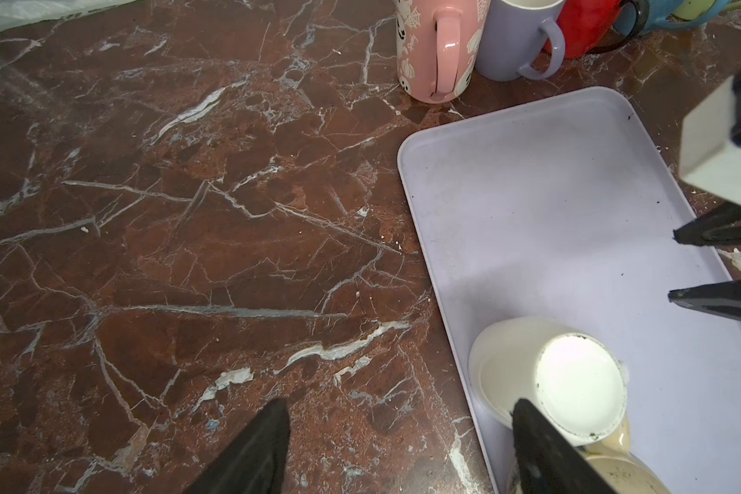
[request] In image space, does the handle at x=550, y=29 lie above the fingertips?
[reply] Yes.
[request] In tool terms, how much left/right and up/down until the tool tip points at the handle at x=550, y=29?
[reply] 0.142 m right / 0.132 m up.
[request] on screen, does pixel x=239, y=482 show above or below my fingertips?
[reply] Below.
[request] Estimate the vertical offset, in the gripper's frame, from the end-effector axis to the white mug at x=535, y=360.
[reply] 0.044 m down.
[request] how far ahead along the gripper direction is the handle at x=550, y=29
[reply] Approximately 0.277 m.
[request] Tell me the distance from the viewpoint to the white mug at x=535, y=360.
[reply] Approximately 0.172 m.
